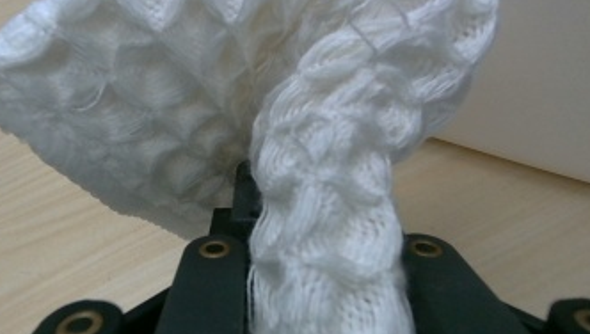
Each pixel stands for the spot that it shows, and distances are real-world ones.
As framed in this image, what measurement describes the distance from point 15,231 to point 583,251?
29.4 cm

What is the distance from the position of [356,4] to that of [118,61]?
49 mm

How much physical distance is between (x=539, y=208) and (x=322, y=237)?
168 millimetres

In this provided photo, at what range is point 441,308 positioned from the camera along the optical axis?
0.207ft

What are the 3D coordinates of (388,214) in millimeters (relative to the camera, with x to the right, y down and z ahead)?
(17, 9, 73)

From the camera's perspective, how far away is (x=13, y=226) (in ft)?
0.71

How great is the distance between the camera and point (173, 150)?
8.6cm

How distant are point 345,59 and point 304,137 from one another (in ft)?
0.06

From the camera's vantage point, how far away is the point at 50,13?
69 millimetres

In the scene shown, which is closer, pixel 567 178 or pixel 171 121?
pixel 171 121

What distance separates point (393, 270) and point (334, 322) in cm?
1.4

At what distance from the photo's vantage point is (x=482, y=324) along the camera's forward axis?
60 millimetres

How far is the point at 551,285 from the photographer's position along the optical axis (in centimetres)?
17.5

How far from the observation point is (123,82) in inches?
2.97

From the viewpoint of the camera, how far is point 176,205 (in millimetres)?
97

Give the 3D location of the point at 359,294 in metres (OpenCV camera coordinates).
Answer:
(0.010, 0.021, 0.064)

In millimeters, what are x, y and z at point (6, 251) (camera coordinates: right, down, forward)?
(-166, 49, 208)

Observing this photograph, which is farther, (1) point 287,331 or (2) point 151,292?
(2) point 151,292

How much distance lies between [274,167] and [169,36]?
0.03 meters

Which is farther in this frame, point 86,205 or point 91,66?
point 86,205

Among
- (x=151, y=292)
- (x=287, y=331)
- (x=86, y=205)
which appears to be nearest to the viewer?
(x=287, y=331)

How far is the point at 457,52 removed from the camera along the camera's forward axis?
0.08 metres

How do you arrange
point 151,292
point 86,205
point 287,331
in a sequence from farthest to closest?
point 86,205 → point 151,292 → point 287,331
